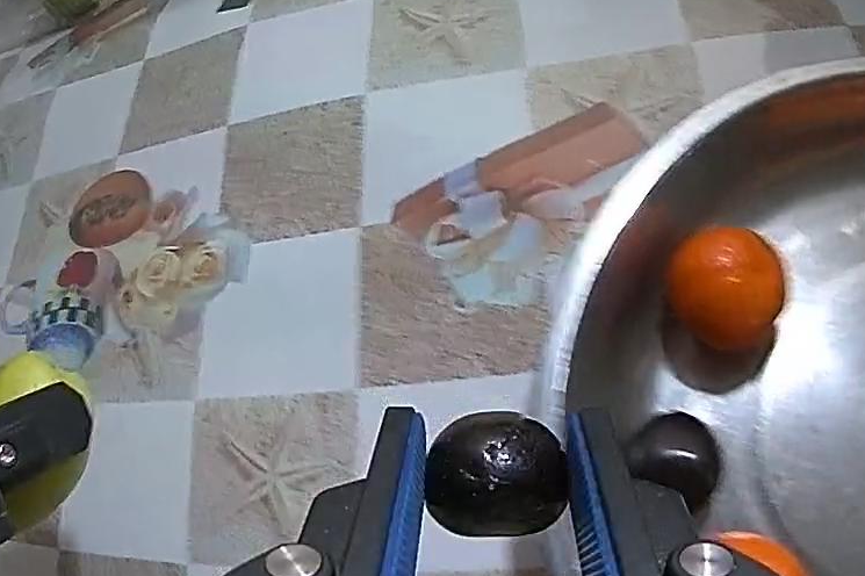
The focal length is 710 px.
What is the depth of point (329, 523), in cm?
9.0
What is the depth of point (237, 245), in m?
0.274
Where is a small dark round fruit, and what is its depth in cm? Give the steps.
Location: (495, 473)
Edges: (496, 411), (496, 537)
Size in the image = 537 - 411 = 126 px
Physical size ≈ 2.2 cm
Depth = focal length × physical size / size in the image = 710 × 2.2 / 126 = 12.4 cm
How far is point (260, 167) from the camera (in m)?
0.289
